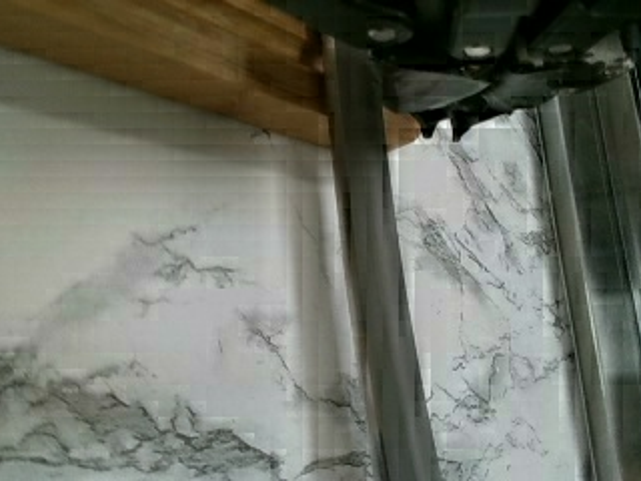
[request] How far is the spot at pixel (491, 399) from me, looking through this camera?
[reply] Maybe 26.0 centimetres.
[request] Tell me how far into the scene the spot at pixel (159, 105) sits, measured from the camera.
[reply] The spot at pixel (159, 105) sits about 17.6 centimetres away.
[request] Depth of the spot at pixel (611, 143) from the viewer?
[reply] It's 30.7 centimetres away.
